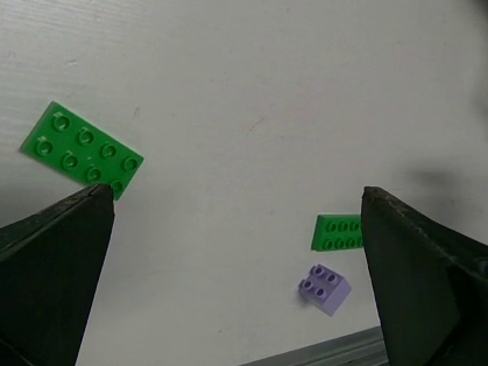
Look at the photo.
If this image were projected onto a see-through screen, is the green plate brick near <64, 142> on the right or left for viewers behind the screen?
right

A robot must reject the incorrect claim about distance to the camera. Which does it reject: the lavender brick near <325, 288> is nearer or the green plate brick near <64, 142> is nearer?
the lavender brick is nearer

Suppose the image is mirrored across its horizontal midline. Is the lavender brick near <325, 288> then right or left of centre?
right

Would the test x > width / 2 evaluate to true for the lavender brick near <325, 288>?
yes

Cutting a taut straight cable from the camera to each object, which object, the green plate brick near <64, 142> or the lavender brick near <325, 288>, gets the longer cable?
the lavender brick

